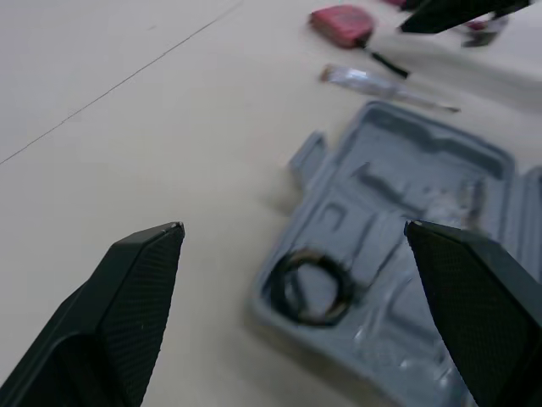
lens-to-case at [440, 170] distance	25.0 cm
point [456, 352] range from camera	7.6 cm
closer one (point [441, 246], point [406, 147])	Point [441, 246]
